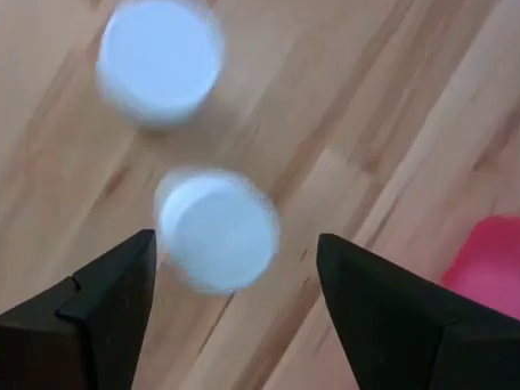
The up/down move of the end effector in its own frame that lines it up with the white cap @ (162, 46) is 58 millimeters up.
Centering the tool tip on the white cap @ (162, 46) calls for a sideways translation of 24 millimeters left.
The gripper's remaining advance to be level with the white cap @ (162, 46) is 21 millimeters.
